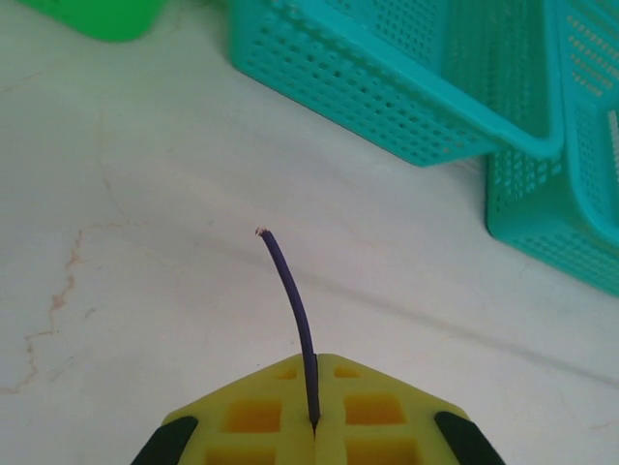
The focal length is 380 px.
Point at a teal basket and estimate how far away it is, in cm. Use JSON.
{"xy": [441, 81], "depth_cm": 21.6}
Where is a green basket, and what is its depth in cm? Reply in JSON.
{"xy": [106, 19], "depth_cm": 22.7}
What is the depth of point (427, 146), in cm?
29.4
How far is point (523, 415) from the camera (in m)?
0.303
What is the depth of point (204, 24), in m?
0.290
